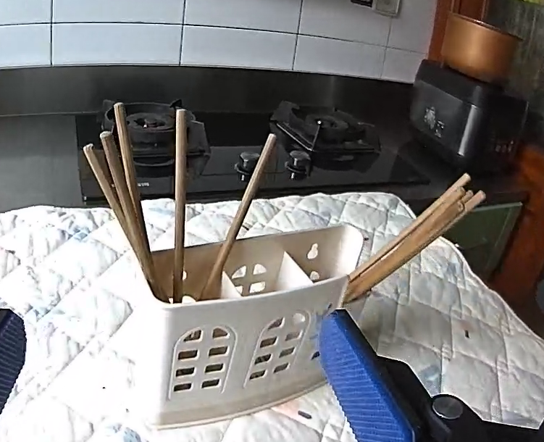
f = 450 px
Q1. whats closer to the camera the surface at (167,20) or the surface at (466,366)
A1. The surface at (466,366).

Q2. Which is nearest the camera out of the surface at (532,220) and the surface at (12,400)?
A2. The surface at (12,400).

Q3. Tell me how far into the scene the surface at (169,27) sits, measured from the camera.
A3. Approximately 1.030 m.

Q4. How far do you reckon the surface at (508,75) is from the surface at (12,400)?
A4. Approximately 1.222 m.

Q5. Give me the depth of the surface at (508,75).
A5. Approximately 1.016 m.

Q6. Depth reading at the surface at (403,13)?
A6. Approximately 1.286 m.

